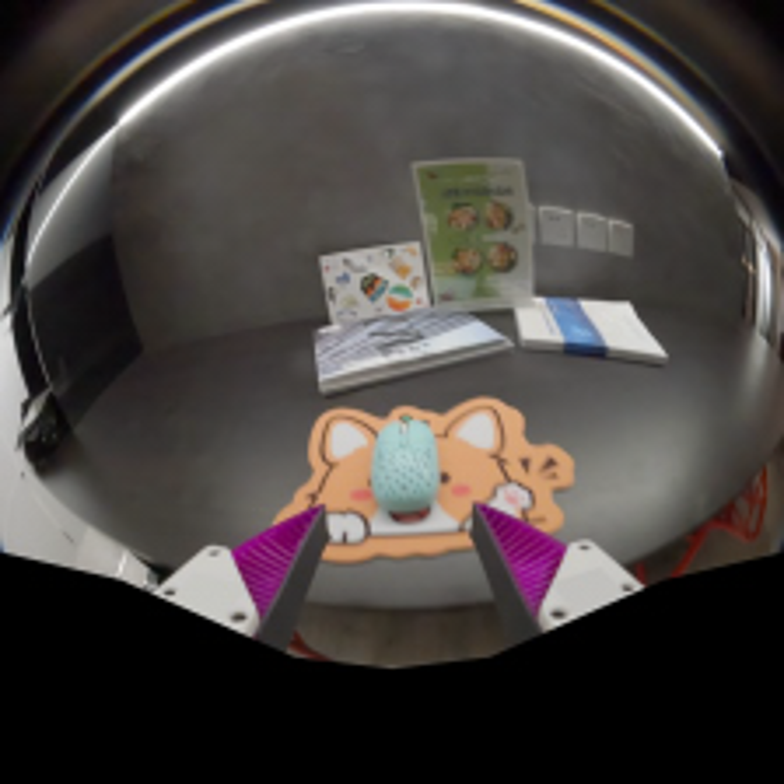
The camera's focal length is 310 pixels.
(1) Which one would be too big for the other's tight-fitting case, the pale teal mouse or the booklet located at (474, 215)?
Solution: the booklet
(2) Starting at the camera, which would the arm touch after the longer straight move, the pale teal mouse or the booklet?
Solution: the booklet
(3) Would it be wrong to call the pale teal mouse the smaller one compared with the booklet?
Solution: no
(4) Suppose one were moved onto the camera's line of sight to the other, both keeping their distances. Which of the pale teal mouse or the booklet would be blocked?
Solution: the booklet
